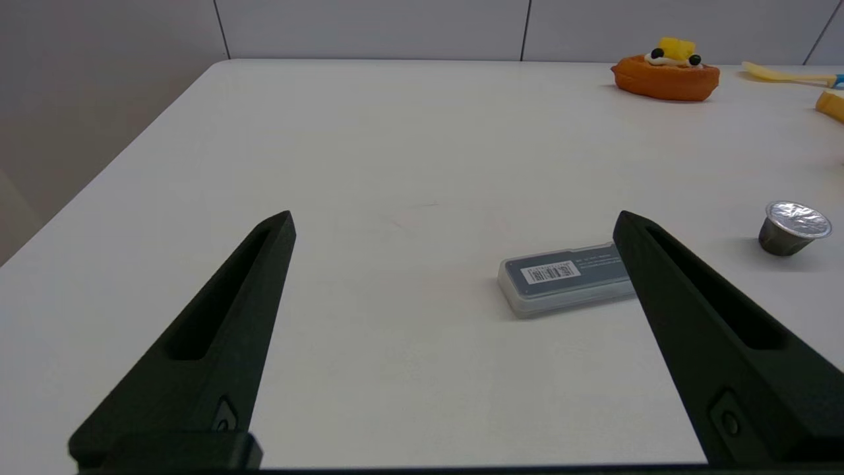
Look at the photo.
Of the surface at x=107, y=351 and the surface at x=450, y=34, the surface at x=450, y=34 is higher.
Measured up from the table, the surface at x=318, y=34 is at 0.032m.
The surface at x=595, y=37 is 0.031m above the table.
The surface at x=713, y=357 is 0.124m above the table.
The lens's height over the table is 0.192m.
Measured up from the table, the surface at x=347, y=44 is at 0.020m.
